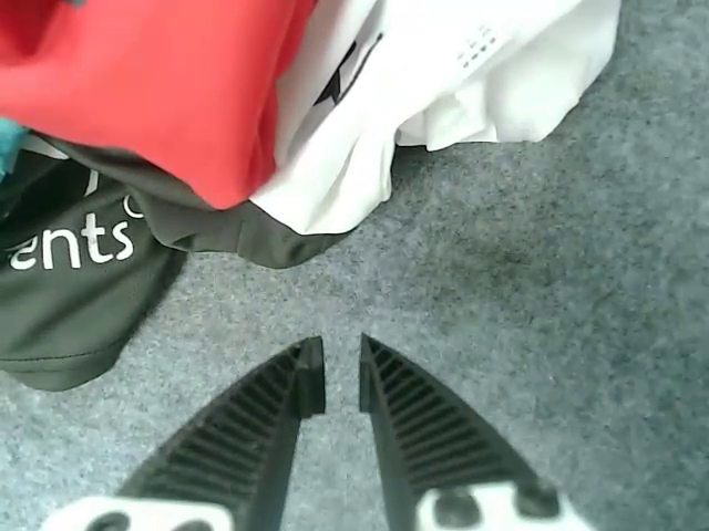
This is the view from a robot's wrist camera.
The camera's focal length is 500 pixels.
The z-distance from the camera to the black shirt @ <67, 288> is 17.9 cm.
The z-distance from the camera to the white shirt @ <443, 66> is 11.8 cm.
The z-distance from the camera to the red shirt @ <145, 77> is 10.1 cm.
